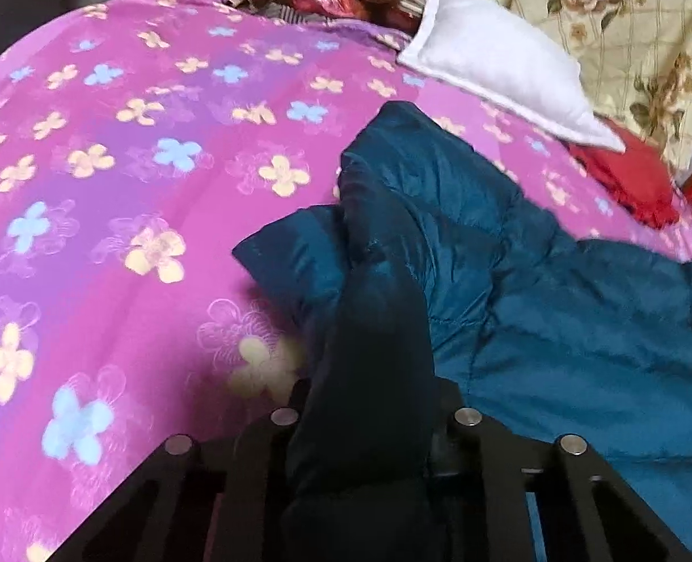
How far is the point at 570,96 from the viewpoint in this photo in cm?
45.9

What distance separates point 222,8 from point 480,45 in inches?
17.78

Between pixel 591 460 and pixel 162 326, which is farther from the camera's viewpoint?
pixel 162 326

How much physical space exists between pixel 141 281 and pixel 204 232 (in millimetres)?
48

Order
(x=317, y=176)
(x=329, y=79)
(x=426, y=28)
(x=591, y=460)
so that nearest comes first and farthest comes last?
(x=591, y=460)
(x=317, y=176)
(x=329, y=79)
(x=426, y=28)

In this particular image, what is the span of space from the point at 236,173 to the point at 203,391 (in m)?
0.148

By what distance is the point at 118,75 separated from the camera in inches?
10.12

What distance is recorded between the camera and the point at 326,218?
16.2 centimetres

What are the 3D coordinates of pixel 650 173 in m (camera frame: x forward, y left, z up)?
(0.458, -0.586, 0.205)

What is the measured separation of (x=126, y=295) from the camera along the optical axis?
156 millimetres

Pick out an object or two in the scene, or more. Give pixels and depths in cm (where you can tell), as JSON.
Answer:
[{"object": "teal puffer jacket", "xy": [576, 307]}, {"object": "pink flowered bedspread", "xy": [111, 193], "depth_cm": 18.6}, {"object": "red cloth", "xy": [627, 176], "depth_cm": 43.5}, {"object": "white pillow", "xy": [497, 63], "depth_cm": 45.5}]

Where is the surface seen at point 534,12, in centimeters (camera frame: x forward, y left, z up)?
(55.0, -43.3, 64.0)

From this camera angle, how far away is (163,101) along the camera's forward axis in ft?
0.826

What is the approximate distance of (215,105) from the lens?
0.265 m

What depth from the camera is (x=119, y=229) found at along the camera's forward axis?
0.175 metres

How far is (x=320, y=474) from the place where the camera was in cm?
6.3

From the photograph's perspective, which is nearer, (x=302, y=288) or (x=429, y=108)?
(x=302, y=288)

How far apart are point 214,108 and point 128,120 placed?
78 mm
